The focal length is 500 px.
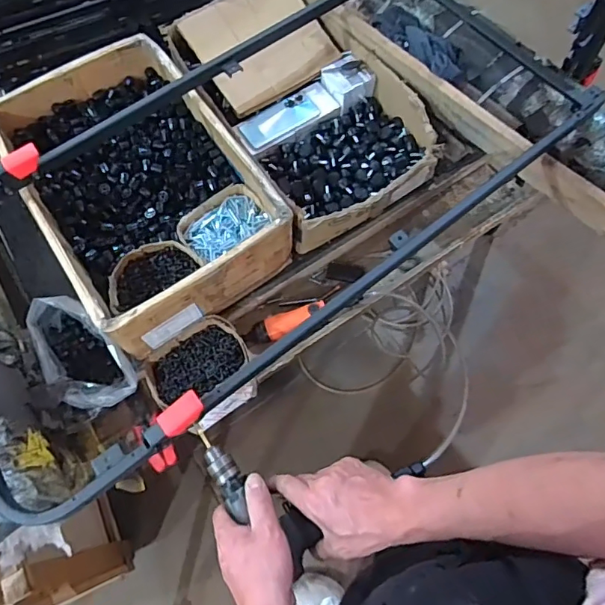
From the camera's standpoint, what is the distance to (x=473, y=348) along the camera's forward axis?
169.8cm

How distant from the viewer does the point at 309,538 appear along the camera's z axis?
2.020 ft

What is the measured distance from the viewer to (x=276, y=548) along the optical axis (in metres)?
0.569

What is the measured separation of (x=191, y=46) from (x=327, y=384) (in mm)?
1017

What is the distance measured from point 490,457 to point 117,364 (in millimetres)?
1077

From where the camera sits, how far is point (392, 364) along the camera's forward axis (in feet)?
5.059

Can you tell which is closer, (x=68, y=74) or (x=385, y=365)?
(x=68, y=74)

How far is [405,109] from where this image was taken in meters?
0.953

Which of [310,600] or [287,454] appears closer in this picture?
[310,600]

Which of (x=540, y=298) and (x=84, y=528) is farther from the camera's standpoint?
(x=540, y=298)

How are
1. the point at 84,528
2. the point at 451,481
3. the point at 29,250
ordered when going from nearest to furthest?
1. the point at 451,481
2. the point at 29,250
3. the point at 84,528

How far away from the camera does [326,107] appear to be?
1.004 m

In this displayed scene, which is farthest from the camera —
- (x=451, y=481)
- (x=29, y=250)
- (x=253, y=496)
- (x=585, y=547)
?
(x=29, y=250)

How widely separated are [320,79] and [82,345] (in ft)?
2.311

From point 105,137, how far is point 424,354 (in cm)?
108.2

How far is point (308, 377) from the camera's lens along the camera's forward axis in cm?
156.4

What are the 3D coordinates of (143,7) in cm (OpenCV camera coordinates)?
(-50.9, -94.1, 147.6)

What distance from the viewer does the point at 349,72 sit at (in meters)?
0.983

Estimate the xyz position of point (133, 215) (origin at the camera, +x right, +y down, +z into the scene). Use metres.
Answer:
(-0.321, -0.166, 0.925)

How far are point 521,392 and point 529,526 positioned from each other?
125.0 centimetres

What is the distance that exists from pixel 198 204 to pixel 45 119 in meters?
0.349

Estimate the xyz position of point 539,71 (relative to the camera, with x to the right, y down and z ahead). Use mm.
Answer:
(422, -413, 866)

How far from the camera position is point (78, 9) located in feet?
4.730
